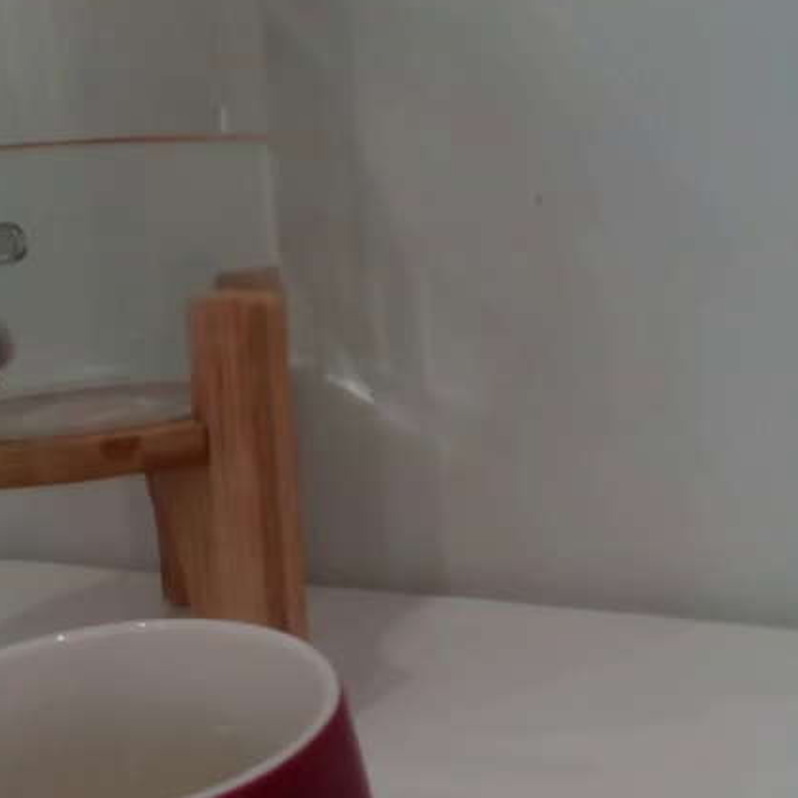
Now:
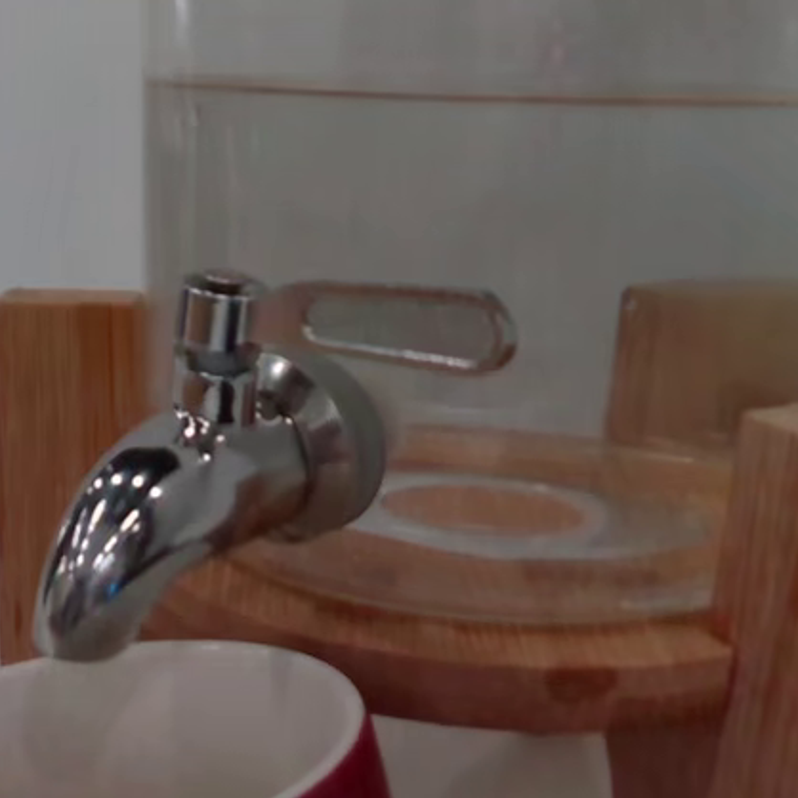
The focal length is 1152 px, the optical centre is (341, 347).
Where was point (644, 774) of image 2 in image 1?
[184, 520]
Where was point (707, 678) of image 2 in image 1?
[192, 439]
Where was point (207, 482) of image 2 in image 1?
out of view
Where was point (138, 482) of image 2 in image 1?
out of view
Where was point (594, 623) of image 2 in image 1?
[132, 425]
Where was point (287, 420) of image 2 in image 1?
out of view
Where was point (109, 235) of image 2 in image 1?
out of view
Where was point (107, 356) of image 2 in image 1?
out of view
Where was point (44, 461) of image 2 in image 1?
out of view
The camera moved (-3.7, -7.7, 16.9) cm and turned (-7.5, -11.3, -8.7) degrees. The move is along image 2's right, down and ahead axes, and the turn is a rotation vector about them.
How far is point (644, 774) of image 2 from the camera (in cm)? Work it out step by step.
In image 1: (184, 520)
Lens distortion: small
Without the rotation = (184, 520) rotated by (7.5, 11.3, 8.7) degrees = (400, 359)
Shift in y = 359 - 774 = -415 px
Pixels from centre = 359 - 347 = 12 px
Depth = (focal length · move down - pixels from centre · move ahead) / shift = (1152 · (-7.7) - 12 · 16.9) / (-415) = (-8870.4 - 202.8) / (-415) = -9073.2 / (-415) = 21.9 cm
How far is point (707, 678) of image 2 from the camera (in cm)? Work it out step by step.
In image 1: (192, 439)
Lens distortion: small
Without the rotation = (192, 439) rotated by (7.5, 11.3, 8.7) degrees = (419, 282)
Shift in y = 282 - 678 = -396 px
Pixels from centre = 282 - 347 = -65 px
Depth = (focal length · move down - pixels from centre · move ahead) / shift = (1152 · (-7.7) - (-65) · 16.9) / (-396) = (-8870.4 - (-1098.5)) / (-396) = -7771.9 / (-396) = 19.6 cm
